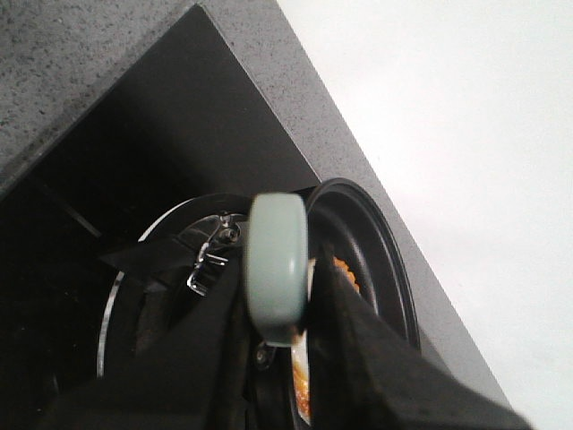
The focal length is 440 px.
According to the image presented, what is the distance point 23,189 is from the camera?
0.192 meters

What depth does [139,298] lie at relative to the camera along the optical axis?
21.3cm

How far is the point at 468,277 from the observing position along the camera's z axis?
22.98 inches

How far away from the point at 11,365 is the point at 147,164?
0.376 feet

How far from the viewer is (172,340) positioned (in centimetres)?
7.7

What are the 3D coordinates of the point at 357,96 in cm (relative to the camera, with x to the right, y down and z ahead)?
(6.9, -9.7, 43.2)

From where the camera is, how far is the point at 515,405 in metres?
0.819

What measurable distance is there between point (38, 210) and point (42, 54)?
0.076 m

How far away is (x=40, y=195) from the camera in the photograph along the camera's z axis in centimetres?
19.7

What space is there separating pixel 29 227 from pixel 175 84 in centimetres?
12.5

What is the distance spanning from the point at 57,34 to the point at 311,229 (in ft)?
0.566

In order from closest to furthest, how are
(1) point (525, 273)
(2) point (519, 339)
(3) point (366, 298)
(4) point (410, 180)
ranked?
1. (3) point (366, 298)
2. (4) point (410, 180)
3. (1) point (525, 273)
4. (2) point (519, 339)

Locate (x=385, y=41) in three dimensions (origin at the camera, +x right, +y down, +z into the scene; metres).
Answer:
(0.085, -0.133, 0.382)

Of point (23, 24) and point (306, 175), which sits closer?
point (23, 24)

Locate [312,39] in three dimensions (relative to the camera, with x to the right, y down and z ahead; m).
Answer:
(0.023, -0.143, 0.405)

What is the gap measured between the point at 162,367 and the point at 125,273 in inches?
5.89

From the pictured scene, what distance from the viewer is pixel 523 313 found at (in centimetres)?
60.3

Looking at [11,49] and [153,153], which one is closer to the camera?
[11,49]

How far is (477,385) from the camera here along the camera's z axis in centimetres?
65.4

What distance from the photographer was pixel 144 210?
9.39 inches

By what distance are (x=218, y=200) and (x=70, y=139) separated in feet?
0.286

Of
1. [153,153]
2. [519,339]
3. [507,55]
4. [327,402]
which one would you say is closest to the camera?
[327,402]

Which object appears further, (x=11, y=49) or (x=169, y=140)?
(x=169, y=140)
